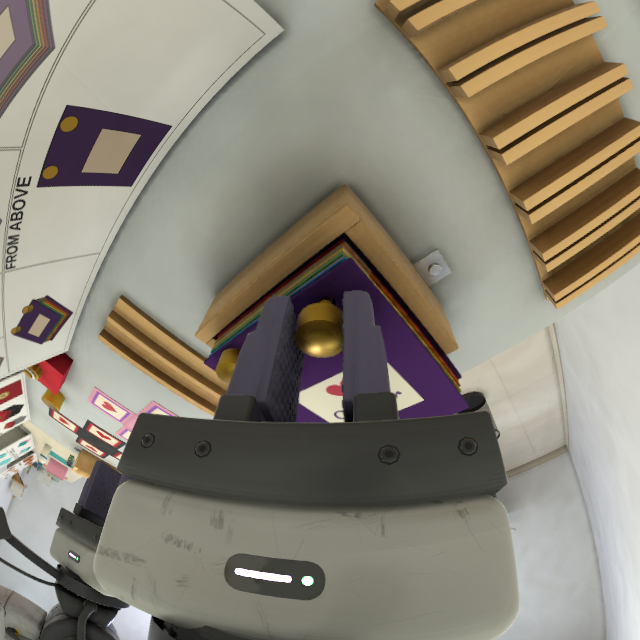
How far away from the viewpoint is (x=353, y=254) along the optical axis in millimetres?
146

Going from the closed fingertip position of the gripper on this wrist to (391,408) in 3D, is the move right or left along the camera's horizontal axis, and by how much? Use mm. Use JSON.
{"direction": "right", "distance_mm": 17}

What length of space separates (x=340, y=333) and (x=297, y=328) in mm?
18

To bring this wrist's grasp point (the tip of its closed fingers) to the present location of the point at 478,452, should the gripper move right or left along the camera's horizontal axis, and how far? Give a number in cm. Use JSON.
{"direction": "right", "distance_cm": 3.3}

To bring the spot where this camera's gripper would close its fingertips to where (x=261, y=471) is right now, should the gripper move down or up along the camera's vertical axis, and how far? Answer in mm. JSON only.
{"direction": "down", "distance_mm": 29}

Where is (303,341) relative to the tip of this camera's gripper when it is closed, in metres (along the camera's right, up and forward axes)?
(-0.008, -0.006, -0.009)

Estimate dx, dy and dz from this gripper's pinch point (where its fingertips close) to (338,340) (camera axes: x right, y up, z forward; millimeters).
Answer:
(7, -5, -10)

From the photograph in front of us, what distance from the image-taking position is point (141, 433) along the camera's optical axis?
0.067 meters

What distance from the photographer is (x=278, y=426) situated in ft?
0.218

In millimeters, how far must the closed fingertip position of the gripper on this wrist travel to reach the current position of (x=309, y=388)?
70

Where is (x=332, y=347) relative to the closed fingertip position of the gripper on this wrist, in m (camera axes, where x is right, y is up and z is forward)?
(0.004, -0.008, -0.008)

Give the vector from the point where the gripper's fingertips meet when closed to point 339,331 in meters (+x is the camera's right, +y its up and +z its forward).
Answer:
(0.007, -0.001, -0.012)

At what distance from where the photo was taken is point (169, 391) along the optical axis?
0.334 meters

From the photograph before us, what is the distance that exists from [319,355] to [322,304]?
22mm

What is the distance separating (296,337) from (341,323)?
20 millimetres

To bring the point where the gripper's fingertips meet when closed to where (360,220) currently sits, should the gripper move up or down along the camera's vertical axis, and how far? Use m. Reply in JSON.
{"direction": "up", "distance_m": 0.052}

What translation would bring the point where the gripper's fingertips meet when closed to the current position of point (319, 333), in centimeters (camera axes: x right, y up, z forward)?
(-0.1, -0.2, -1.2)

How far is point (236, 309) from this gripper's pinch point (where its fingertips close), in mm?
73

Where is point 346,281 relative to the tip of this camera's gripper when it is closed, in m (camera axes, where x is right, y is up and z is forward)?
(0.011, 0.021, 0.002)

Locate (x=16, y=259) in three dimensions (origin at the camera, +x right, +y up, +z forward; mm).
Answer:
(-201, 40, 120)
